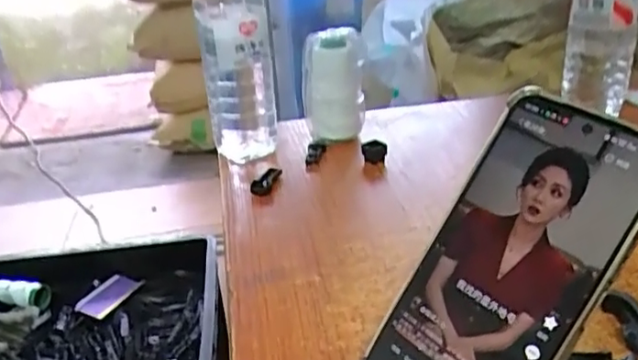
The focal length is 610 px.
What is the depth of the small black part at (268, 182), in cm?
57.8
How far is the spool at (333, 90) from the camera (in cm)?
65.6
